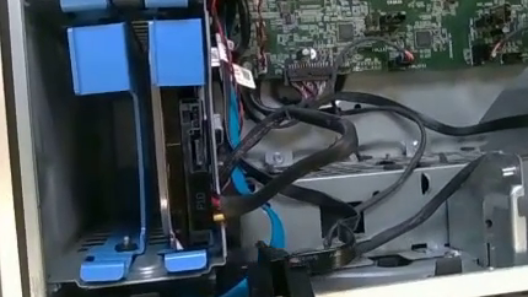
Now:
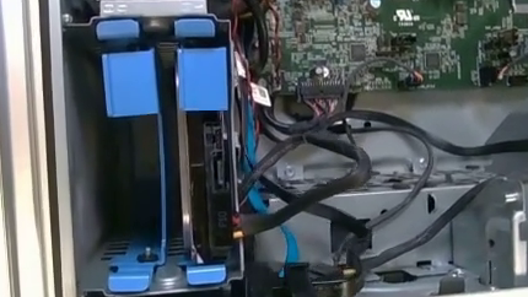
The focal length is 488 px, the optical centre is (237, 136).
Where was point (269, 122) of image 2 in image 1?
[255, 106]
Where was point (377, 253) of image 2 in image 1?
[369, 237]
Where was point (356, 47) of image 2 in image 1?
[344, 27]
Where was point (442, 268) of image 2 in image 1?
[438, 250]
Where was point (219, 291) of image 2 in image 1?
[201, 279]
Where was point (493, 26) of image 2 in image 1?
[484, 2]
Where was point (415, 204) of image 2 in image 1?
[408, 184]
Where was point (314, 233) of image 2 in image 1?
[304, 218]
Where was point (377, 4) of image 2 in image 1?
out of view
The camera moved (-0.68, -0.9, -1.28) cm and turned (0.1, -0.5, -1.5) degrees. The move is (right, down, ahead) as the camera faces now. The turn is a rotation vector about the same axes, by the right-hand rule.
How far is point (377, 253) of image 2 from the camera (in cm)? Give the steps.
Same point in image 1: (369, 237)
Lens distortion: small
With the camera's turn undone = (369, 237) rotated by (-0.1, 0.5, 1.5) degrees = (371, 242)
Shift in y = 242 - 253 = -11 px
Pixels from centre = 242 - 136 = 106 px
Depth = (focal length * move down - pixels from centre * move ahead) / shift = (488 * (-0.9) - 106 * (-1.28)) / (-11) = (-439.2 - (-135.68)) / (-11) = -303.52 / (-11) = 27.6 cm
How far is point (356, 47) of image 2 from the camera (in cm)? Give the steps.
Same point in image 1: (344, 27)
Lens distortion: small
With the camera's turn undone = (344, 27) rotated by (-0.1, 0.5, 1.5) degrees = (351, 31)
Shift in y = 31 - 47 = -16 px
Pixels from centre = 31 - 136 = -105 px
Depth = (focal length * move down - pixels from centre * move ahead) / shift = (488 * (-0.9) - (-105) * (-1.28)) / (-16) = (-439.2 - 134.4) / (-16) = -573.6 / (-16) = 35.9 cm
